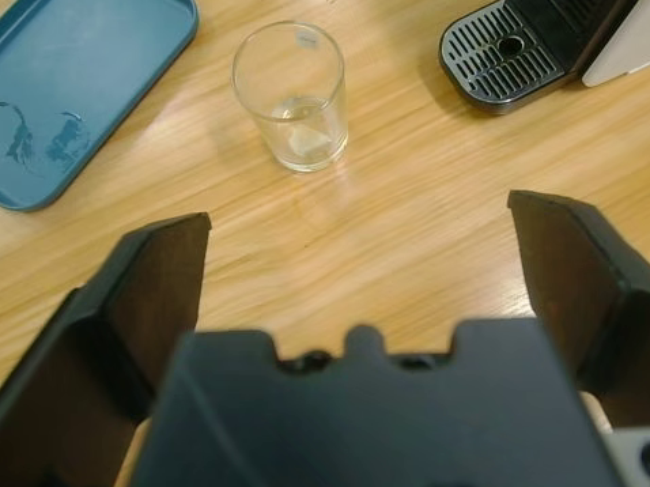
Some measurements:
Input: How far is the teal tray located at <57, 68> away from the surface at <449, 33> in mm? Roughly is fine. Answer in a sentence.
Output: The teal tray located at <57, 68> and the surface at <449, 33> sit about 345 millimetres from each other.
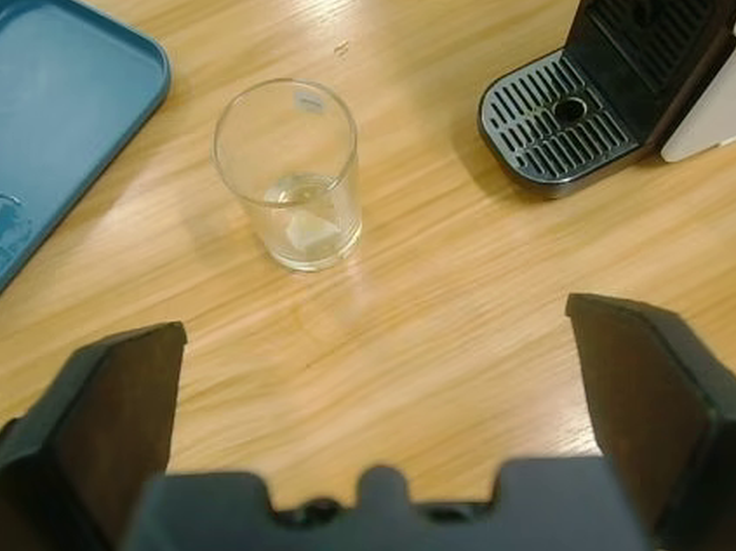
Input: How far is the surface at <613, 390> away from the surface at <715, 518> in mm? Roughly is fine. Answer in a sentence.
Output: The surface at <613, 390> and the surface at <715, 518> sit about 31 millimetres from each other.
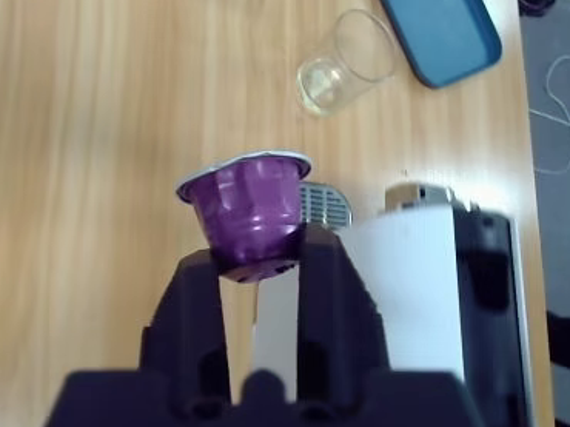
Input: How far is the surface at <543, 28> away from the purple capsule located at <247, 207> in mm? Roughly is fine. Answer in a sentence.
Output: The surface at <543, 28> and the purple capsule located at <247, 207> sit about 2335 millimetres from each other.
